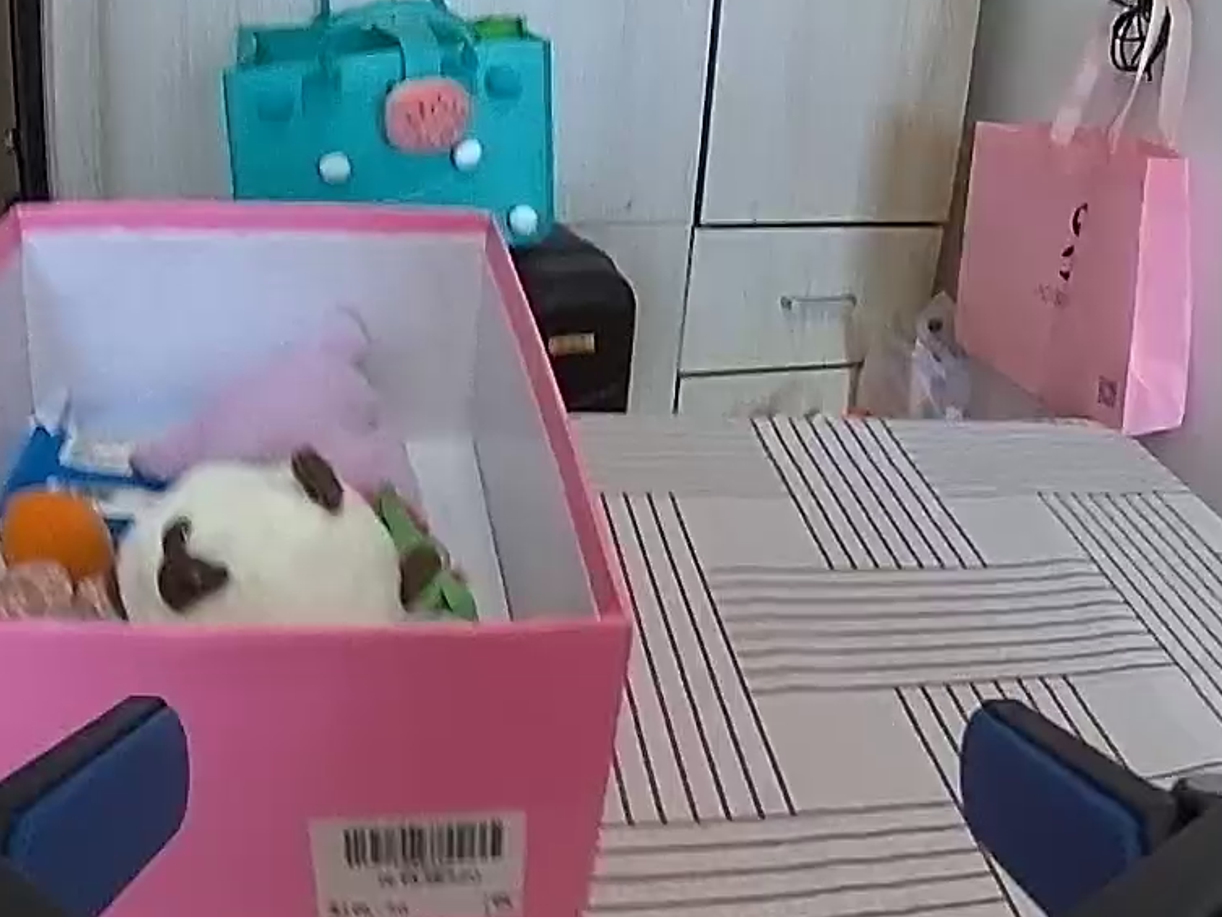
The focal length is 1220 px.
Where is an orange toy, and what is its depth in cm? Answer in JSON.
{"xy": [46, 521], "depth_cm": 37.9}
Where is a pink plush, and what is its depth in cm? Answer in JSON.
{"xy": [307, 398], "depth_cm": 43.3}
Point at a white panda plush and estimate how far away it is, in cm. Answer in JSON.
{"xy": [244, 544], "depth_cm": 27.8}
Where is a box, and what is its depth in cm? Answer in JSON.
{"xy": [343, 749], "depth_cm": 24.0}
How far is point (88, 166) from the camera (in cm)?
110.7
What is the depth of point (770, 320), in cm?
140.5
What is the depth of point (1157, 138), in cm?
99.3
